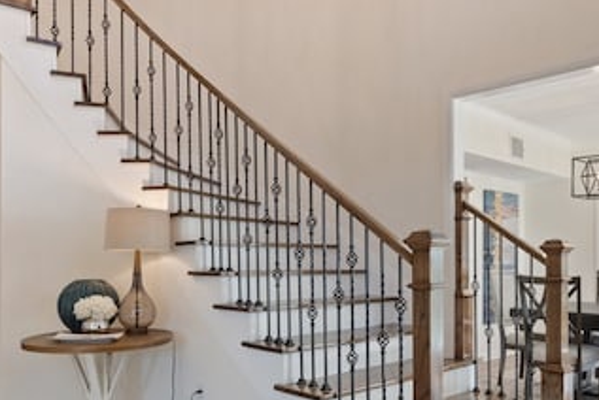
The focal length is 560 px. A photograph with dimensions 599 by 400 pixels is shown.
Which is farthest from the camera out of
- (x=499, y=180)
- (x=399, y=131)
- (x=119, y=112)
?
(x=499, y=180)

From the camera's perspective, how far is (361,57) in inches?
167

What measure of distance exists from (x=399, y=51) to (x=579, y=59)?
1.26 meters

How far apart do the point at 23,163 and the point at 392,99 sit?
2.43m

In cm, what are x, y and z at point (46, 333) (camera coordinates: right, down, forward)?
(-154, 83, 342)

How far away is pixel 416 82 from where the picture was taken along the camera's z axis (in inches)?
154

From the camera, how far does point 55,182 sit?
141 inches

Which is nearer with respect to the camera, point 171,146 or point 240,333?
point 240,333

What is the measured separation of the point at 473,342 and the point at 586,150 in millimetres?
4449

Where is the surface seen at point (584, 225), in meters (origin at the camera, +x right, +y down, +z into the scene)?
(3.51, 0.32, 6.65)

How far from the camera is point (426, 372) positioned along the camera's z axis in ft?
6.82

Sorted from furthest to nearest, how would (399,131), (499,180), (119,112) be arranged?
1. (499,180)
2. (119,112)
3. (399,131)

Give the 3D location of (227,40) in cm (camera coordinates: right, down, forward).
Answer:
(-60, -134, 501)

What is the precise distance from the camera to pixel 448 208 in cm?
362

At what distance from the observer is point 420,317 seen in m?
2.10

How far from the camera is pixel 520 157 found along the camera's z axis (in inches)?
230

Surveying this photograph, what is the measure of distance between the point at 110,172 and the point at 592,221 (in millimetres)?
5612

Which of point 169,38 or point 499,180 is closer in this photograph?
point 169,38

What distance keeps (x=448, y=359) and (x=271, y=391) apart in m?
1.23

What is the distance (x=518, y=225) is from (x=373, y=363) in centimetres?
467

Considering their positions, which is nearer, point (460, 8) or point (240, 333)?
point (240, 333)

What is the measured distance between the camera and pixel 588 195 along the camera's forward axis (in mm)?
5392

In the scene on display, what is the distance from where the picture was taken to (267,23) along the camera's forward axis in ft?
15.8
